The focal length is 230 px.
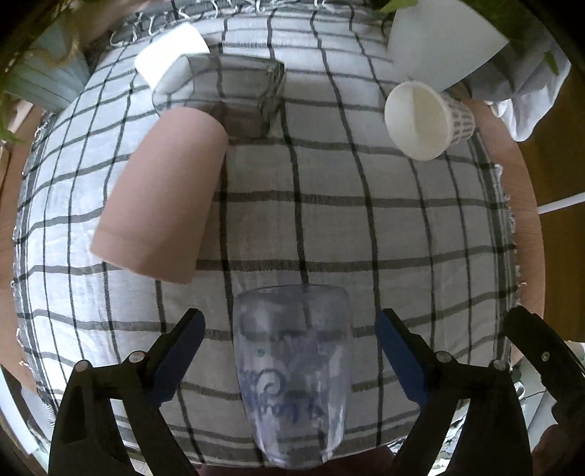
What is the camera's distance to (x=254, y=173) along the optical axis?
0.171 m

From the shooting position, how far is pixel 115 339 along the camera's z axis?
14.5cm

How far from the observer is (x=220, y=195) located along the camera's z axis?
167 millimetres

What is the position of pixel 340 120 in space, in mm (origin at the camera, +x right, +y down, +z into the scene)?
(48, -121, 185)

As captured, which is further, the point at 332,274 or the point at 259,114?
the point at 332,274

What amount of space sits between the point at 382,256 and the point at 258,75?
170mm

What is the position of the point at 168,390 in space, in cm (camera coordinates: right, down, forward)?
(-4.5, 5.3, 6.3)

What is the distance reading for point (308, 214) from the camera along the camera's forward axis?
172 millimetres

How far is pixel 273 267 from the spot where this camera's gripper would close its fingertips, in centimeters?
4.2

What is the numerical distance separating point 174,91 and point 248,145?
79mm

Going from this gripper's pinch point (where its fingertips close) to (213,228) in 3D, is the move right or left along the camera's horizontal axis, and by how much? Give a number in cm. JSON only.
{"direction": "left", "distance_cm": 5.7}

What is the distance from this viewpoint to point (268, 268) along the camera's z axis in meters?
0.165

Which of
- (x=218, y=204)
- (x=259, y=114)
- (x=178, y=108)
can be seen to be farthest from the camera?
(x=218, y=204)

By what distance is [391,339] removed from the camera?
9.0 cm

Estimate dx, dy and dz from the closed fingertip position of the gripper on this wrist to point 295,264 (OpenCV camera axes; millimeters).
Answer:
(5, -23, 36)

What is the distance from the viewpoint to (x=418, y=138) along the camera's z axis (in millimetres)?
161

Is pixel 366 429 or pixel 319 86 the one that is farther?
pixel 319 86

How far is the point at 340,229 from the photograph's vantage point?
0.173 m

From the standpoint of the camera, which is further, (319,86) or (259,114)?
(319,86)

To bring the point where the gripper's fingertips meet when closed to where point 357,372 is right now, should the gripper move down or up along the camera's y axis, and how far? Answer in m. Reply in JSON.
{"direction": "down", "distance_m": 0.068}

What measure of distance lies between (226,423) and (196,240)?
0.158 m

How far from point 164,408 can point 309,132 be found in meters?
0.284

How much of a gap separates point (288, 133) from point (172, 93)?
104 millimetres

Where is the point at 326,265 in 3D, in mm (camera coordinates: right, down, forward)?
(28, 12, 169)

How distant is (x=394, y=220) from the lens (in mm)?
178

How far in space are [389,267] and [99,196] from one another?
0.276 meters

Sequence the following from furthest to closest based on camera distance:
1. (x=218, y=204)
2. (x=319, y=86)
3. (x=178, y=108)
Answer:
(x=319, y=86) → (x=218, y=204) → (x=178, y=108)
